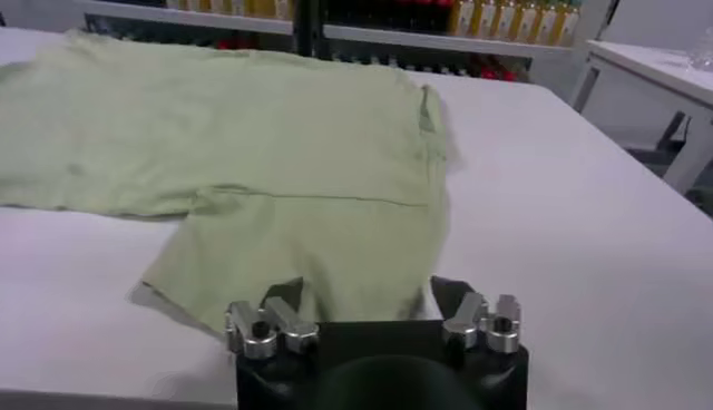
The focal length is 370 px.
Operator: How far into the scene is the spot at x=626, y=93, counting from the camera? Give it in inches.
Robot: about 80.4 inches
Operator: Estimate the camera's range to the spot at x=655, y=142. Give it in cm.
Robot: about 212.5 centimetres
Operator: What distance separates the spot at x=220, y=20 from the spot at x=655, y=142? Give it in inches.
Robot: about 94.7 inches
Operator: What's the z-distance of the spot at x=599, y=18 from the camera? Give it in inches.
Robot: about 50.9 inches
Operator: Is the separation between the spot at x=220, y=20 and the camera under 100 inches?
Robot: yep
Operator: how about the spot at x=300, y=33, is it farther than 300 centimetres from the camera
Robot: nope
